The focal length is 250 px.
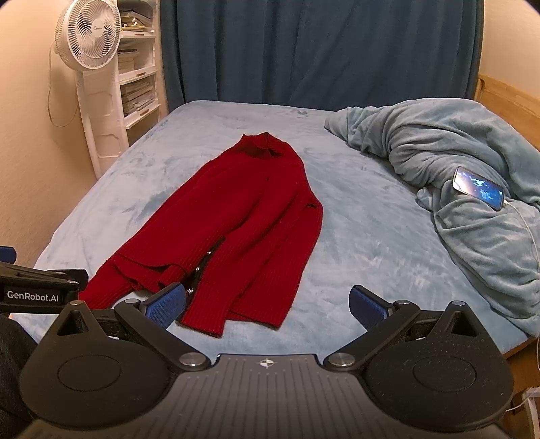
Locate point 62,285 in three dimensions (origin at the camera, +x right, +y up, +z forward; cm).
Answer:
(-12.1, -3.4, 11.1)

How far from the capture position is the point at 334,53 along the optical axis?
3.768 feet

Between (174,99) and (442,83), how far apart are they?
1.715 meters

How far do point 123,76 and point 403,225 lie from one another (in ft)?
4.289

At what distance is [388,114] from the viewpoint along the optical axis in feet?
2.404

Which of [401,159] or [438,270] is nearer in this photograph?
[438,270]

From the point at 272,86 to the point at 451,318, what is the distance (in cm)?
152.4

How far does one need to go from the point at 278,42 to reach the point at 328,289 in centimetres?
133.8

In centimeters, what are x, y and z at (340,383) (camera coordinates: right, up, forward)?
(1.6, -3.6, 4.9)

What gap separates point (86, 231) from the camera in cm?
47.9

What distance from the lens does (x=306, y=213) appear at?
55.2cm

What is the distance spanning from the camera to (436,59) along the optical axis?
3.479ft

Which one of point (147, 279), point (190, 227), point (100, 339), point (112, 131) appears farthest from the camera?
point (112, 131)

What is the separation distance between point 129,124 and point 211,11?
76.8 centimetres

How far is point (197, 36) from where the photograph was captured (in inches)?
43.08

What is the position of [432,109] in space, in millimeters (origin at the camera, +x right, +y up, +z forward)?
(507, 366, 610)

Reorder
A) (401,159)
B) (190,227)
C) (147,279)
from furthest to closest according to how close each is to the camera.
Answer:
(401,159) → (190,227) → (147,279)

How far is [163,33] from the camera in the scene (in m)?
1.078

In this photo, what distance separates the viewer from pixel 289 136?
0.989 meters

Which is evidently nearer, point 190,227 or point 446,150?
point 190,227

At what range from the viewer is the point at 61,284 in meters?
0.110

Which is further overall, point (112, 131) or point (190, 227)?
point (112, 131)

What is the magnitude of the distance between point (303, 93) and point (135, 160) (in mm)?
1030
